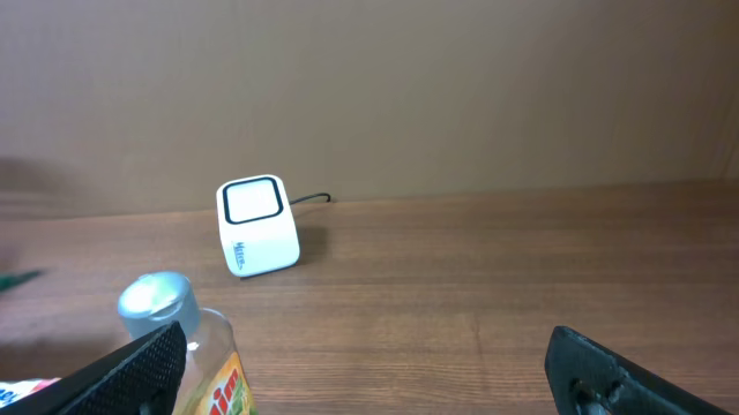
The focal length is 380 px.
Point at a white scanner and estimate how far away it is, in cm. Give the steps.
Pixel: (260, 243)
Opposite edges: (220, 233), (292, 217)
Apparent size = √((292 - 220)² + (233 - 217)²) = 74 px
Actual size ≈ 8.7 cm
Depth = focal length · actual size / apparent size = 380 · 8.7 / 74 = 44.7 cm
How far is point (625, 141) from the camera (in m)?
0.55
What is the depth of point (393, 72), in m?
0.54
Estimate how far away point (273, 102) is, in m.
0.57
